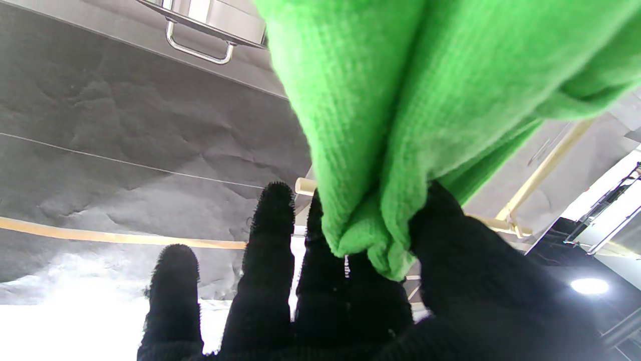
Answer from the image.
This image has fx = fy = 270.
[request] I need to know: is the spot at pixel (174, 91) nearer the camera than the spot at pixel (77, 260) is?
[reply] Yes
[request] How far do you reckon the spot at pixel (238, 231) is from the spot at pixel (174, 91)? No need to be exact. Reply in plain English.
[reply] The vector from the spot at pixel (238, 231) to the spot at pixel (174, 91) has a length of 28 cm.
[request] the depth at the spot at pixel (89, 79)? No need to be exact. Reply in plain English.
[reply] Seen from the camera, the spot at pixel (89, 79) lies at a depth of 37 cm.
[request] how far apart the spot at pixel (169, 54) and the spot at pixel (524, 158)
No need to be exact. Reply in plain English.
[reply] The Euclidean distance from the spot at pixel (169, 54) to the spot at pixel (524, 158) measures 94 cm.
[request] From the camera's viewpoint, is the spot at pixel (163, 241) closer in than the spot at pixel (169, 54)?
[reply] No
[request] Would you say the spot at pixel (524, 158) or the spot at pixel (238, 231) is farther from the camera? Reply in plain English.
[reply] Comparing how far the spot at pixel (524, 158) and the spot at pixel (238, 231) are from the camera, the farther is the spot at pixel (524, 158).
